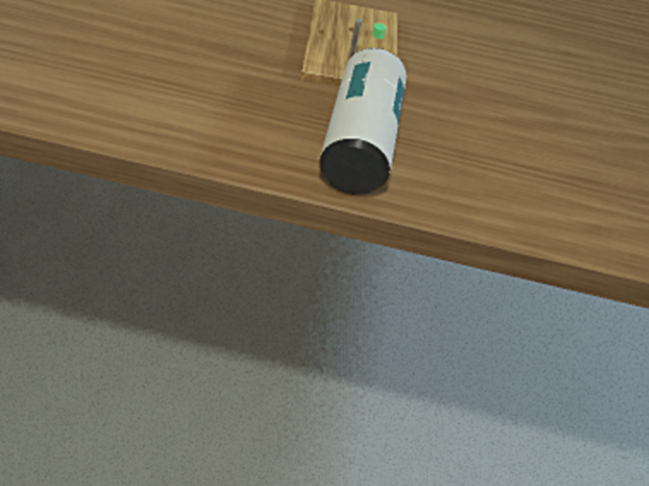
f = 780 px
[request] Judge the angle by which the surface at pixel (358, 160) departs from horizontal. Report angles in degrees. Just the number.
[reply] 90
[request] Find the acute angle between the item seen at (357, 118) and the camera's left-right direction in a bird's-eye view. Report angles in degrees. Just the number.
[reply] 80
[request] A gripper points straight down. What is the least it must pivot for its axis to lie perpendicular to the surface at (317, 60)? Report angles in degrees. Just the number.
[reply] 0
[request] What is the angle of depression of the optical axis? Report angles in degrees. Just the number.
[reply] 47
